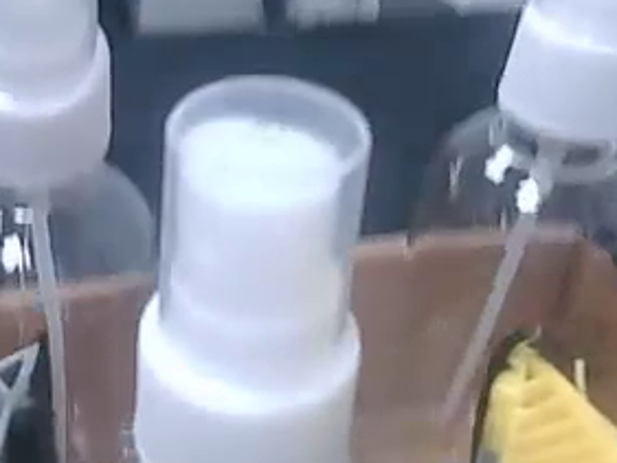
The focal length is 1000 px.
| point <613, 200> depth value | 17 cm |
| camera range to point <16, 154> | 12 cm |
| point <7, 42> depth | 11 cm |
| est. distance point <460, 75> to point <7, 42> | 33 cm |
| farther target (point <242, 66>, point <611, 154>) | point <242, 66> |
